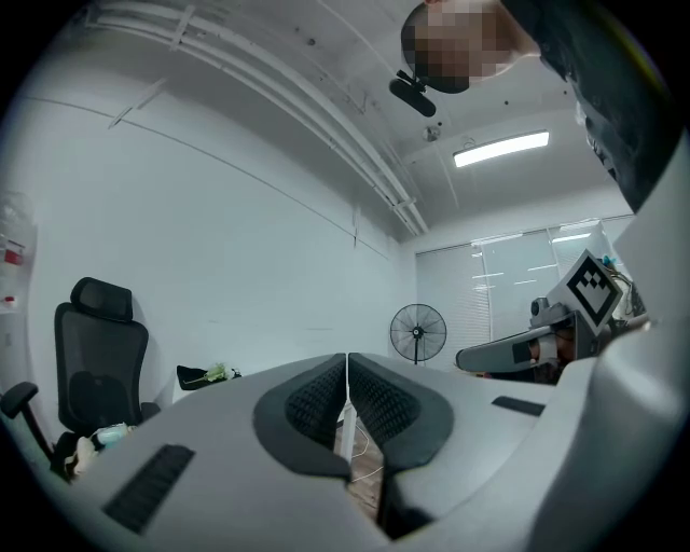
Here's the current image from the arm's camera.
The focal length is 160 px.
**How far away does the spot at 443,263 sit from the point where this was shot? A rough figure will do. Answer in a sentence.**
The camera is 2.5 meters from the spot at 443,263.

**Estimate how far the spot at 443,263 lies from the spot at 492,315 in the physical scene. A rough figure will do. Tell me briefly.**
Best guess: 1.1 meters.

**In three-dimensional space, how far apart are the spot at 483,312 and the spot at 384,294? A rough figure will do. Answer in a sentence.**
I get 1.5 meters.

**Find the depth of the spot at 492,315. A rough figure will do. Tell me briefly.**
Approximately 1.9 meters.

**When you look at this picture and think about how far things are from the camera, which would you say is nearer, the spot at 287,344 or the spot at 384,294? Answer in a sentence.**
Pretty sure it's the spot at 287,344.

